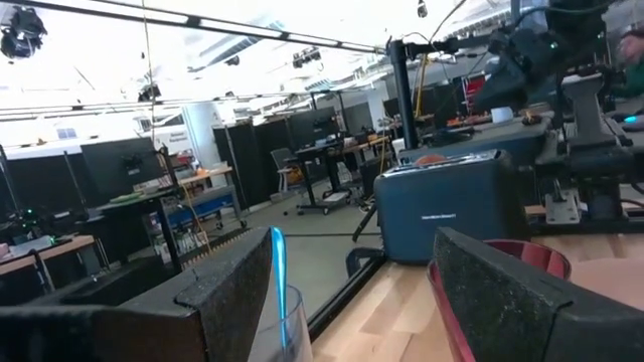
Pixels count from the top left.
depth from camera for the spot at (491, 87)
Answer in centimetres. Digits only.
50.7

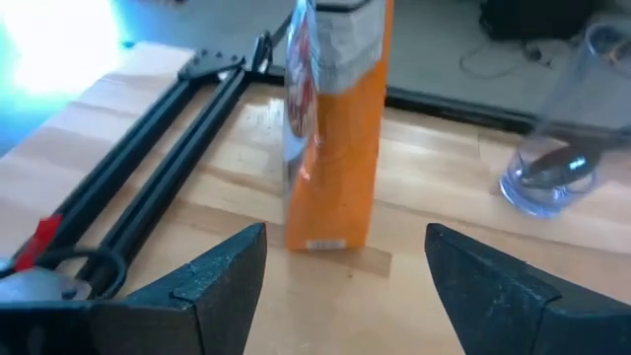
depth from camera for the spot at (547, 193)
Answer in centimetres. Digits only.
27.2

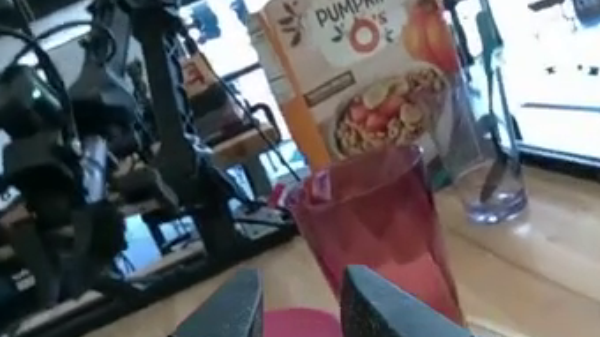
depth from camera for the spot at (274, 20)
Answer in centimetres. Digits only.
64.2

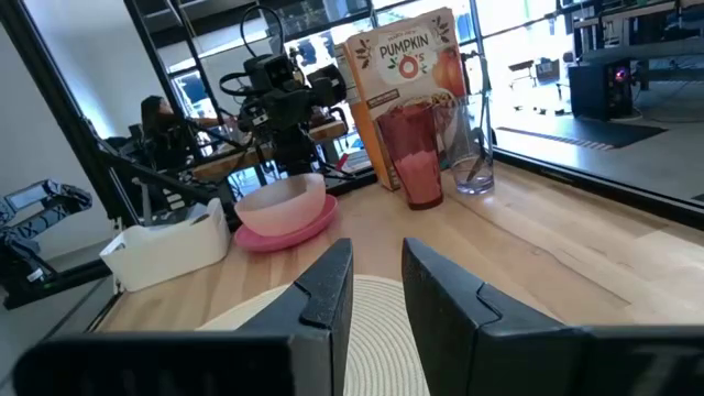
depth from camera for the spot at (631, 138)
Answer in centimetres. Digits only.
258.5

